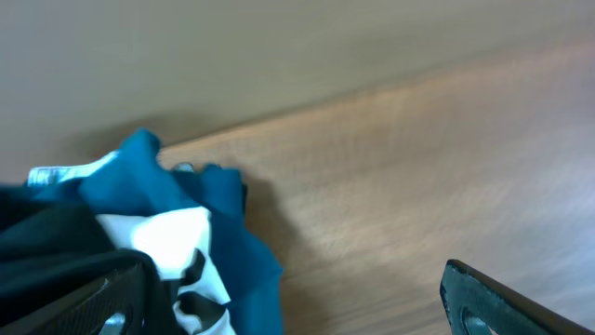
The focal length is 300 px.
1. How far is the surface at x=428, y=178 from where the picture was taken?
Close to 0.289 m.
2. the surface at x=565, y=31 or the surface at x=554, y=272 nearer to camera
Pretty sure it's the surface at x=554, y=272.
3. 0.13 m: is the surface at x=147, y=131 farther than that from the camera?
yes
4. the camera and the surface at x=335, y=148 more than 0.15 m apart?
yes
5. Which of the surface at x=555, y=248 or the surface at x=532, y=92 is the shorter distance from the camera?
Looks like the surface at x=555, y=248.
6. need distance the surface at x=532, y=92 to the surface at x=335, y=148
Somewhere around 0.211 m.
